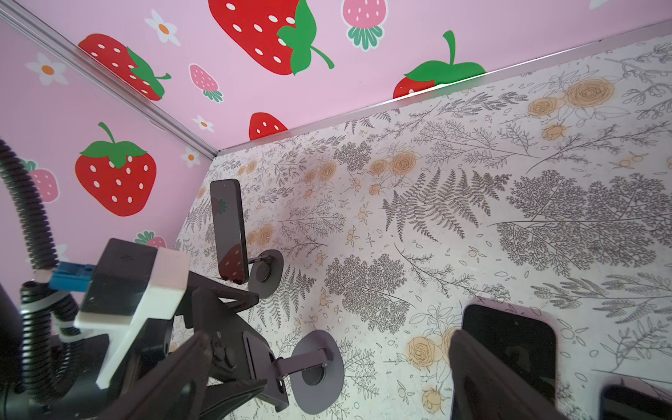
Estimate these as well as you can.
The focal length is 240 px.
depth to the grey phone stand at 317,371	0.314 meters
the surface at 458,347 z distance from camera	0.090 meters
closer: the surface at 586,206 or the surface at 300,399	the surface at 586,206
the grey phone stand at 317,371 to the surface at 104,364 dist	0.227 meters
distance from camera to the surface at 453,135	0.357 meters
the surface at 328,23-the surface at 104,364 closer to camera	the surface at 104,364
